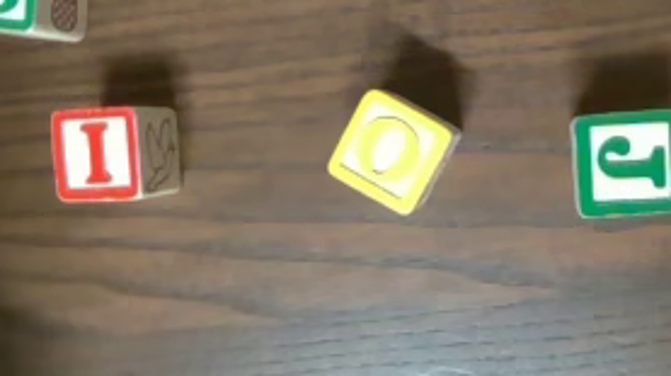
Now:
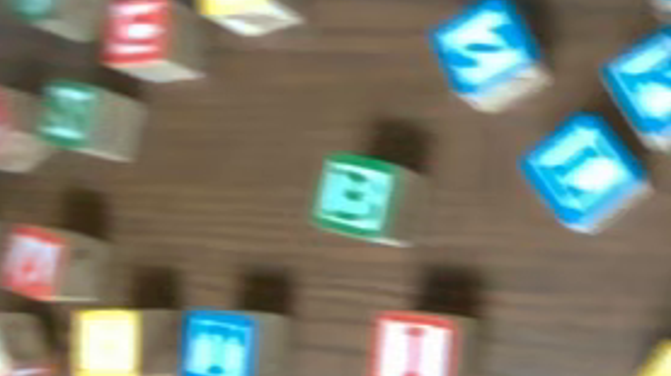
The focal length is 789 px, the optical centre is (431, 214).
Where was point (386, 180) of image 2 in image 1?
out of view
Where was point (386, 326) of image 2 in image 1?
[62, 128]
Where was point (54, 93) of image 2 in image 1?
out of view
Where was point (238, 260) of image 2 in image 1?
out of view
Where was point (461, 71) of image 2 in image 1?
out of view
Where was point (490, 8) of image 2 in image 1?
out of view
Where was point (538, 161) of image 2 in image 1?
out of view
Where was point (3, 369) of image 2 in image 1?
out of view
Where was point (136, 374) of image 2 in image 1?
out of view
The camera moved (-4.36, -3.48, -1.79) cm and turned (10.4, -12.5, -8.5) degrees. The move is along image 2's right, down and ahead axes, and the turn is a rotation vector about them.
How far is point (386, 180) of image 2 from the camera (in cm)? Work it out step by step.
In image 1: out of view, so can't triangulate
Estimated depth ≈ 29.7 cm
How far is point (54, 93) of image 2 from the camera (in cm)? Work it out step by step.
In image 1: out of view, so can't triangulate
Estimated depth ≈ 36.1 cm
